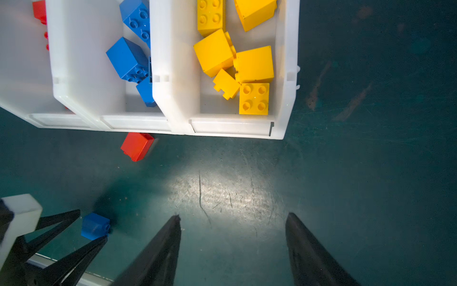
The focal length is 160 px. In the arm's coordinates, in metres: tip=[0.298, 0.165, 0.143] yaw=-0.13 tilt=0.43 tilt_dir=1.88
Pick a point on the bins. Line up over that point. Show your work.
Bins: at (235, 129)
Spot straight below the gripper: (245, 164)
Error right in the image ~ -0.009 m
Error up in the image ~ 0.049 m
Image right, in the arm's axes = (cos(yaw), sin(yaw)) = (cos(-0.13), sin(-0.13)) = (0.992, -0.130)
Image up, in the arm's axes = (-sin(yaw), cos(yaw)) = (0.130, 0.992)
Move = error right * image right + error up * image up = -0.009 * (0.992, -0.130) + 0.049 * (0.130, 0.992) = (-0.003, 0.050) m
Target = tip + move = (0.298, 0.165) + (-0.003, 0.050) = (0.295, 0.215) m
Distance to move = sqrt((-0.003)**2 + 0.050**2) = 0.050 m
Lined up to begin with (within 0.02 m)? 0.050 >= 0.02, so no
